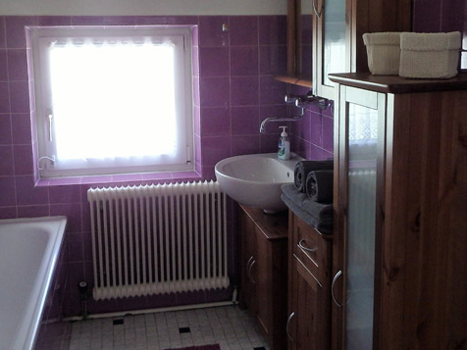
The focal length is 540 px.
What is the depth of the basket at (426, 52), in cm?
142.2
